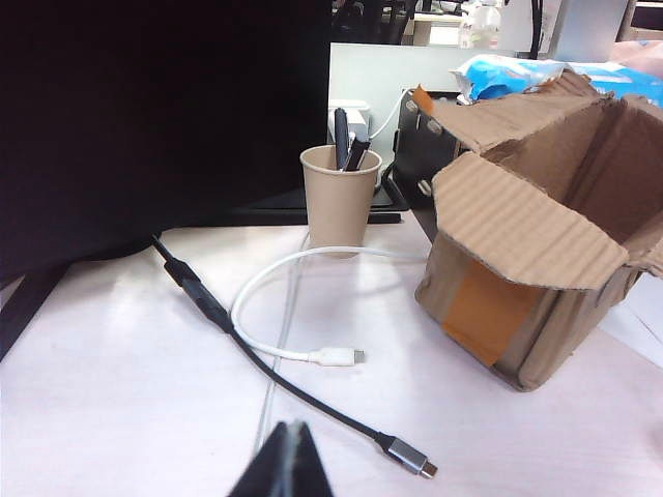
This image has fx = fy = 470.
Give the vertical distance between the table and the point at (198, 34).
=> Its height is 7.7 inches.
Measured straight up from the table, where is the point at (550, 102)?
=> It's 6.3 inches up.
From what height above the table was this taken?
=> It's 9.2 inches up.
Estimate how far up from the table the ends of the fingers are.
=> The drop is 6.0 inches.
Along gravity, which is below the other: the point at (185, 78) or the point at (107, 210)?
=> The point at (107, 210) is lower.
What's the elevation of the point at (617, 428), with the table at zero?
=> Its height is 0.0 inches.
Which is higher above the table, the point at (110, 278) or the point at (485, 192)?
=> It's the point at (485, 192).
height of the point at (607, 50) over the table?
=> Its height is 6.9 inches.
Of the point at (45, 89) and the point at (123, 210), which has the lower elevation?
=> It's the point at (123, 210).
